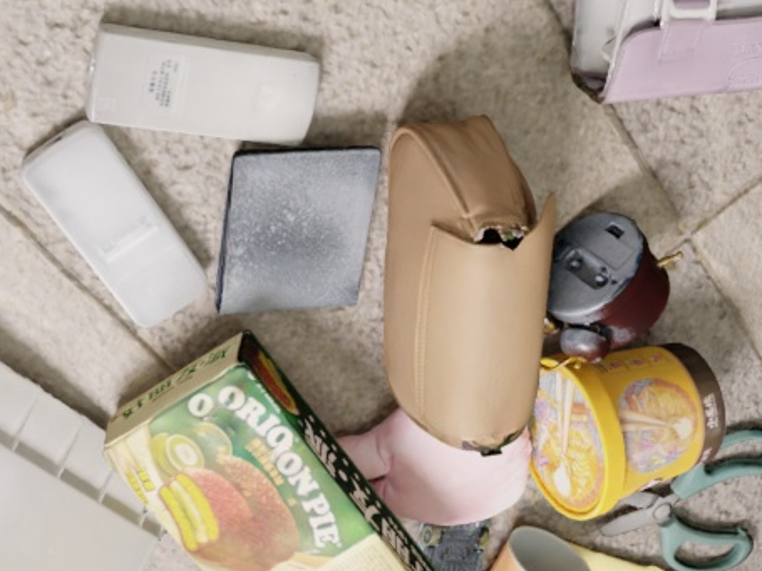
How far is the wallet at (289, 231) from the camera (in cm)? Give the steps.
Endpoints: (299, 149), (299, 309)
True size ~ 10.2 cm
Apparent size = 309 - 149 = 160 px
Focal length ~ 1540 px
Distance from the camera = focal length * true size / apparent size = 1540 * 10.2 / 160 = 98.2 cm
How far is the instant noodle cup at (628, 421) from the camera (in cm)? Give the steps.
Endpoints: (531, 430), (724, 429)
True size ~ 13.9 cm
Apparent size = sqrt((724 - 531)**2 + (430 - 429)**2) = 193 px
Distance from the camera = focal length * true size / apparent size = 1540 * 13.9 / 193 = 110.9 cm
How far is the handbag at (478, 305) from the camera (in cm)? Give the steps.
Endpoints: (476, 115), (463, 450)
True size ~ 21.2 cm
Apparent size = sqrt((476 - 463)**2 + (450 - 115)**2) = 335 px
Distance from the camera = focal length * true size / apparent size = 1540 * 21.2 / 335 = 97.5 cm
